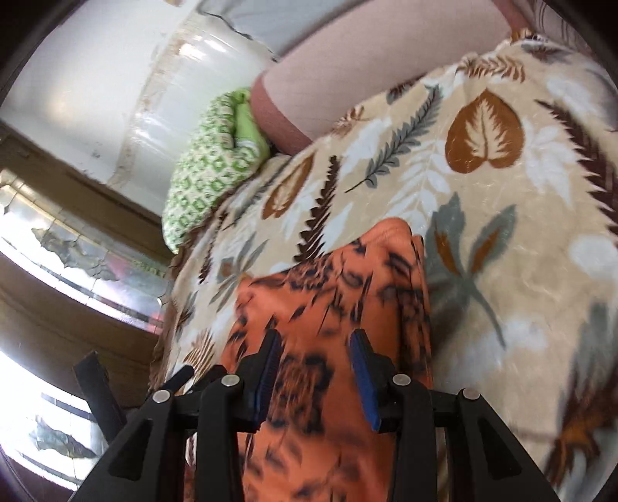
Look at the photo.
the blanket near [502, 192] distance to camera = 16.2 cm
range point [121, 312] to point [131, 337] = 12.3 cm
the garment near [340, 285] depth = 18.3 cm
